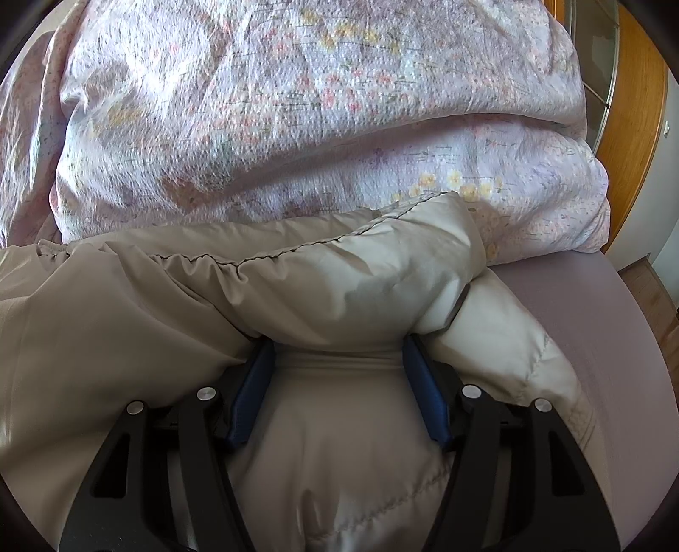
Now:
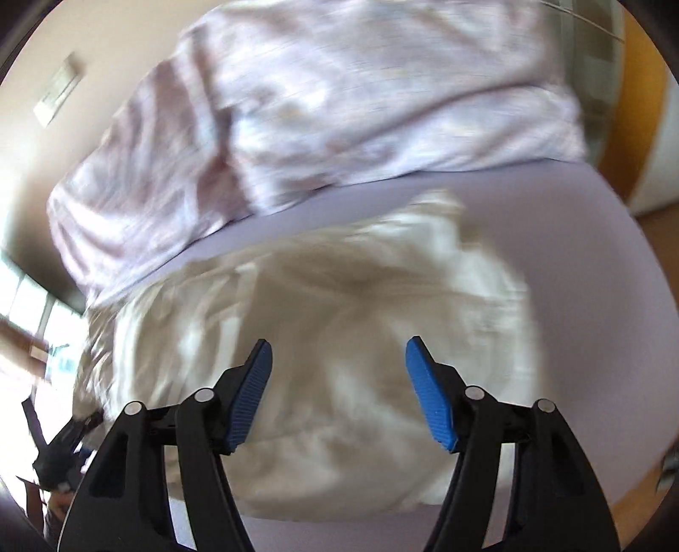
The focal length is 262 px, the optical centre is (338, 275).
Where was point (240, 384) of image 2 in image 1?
on the gripper
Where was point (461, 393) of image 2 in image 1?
on the gripper
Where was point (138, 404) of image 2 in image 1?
on the gripper
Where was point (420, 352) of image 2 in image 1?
on the gripper
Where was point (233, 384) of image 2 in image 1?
on the gripper
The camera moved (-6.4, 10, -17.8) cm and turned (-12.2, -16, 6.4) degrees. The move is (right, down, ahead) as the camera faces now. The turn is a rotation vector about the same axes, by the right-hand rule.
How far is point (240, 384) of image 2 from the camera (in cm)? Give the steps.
Same point in image 1: it moves with the camera, so can't triangulate
Depth by eye ≈ 8.2 cm
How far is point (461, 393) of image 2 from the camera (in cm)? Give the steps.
Same point in image 1: it moves with the camera, so can't triangulate
Depth by eye ≈ 7.5 cm
